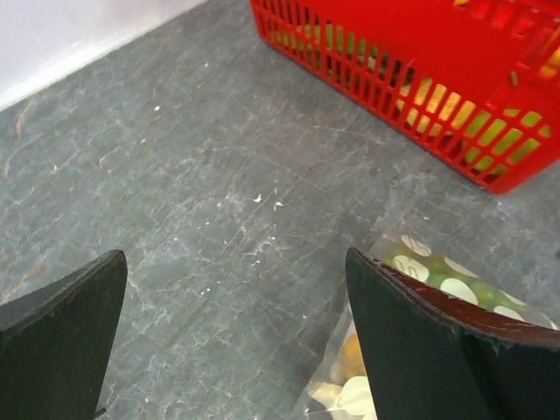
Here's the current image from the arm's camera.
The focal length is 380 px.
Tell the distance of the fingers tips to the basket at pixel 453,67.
28.5 cm
